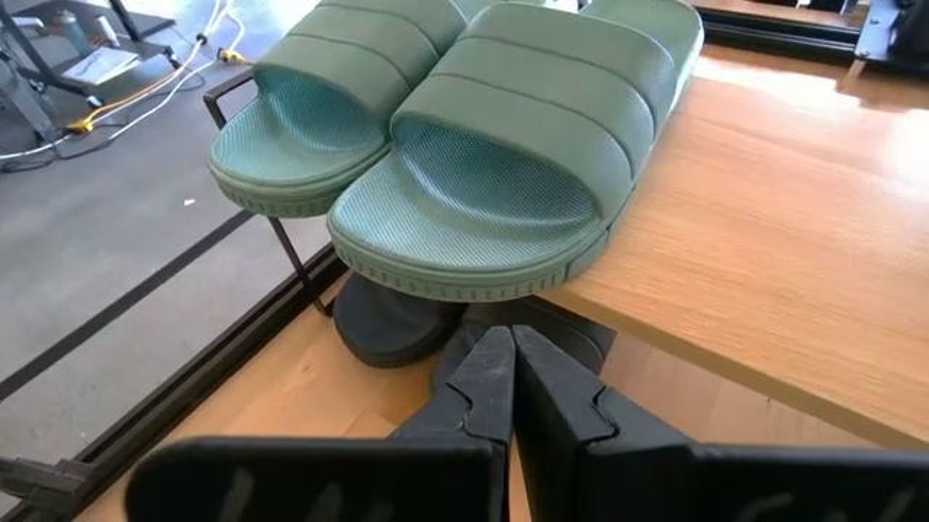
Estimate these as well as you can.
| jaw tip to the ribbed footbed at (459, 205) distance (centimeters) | 8.6 |
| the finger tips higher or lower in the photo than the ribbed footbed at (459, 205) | lower |
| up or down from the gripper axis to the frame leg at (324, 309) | down |
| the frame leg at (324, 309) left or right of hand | left |
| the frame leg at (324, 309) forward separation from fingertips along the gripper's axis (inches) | 9.2 |
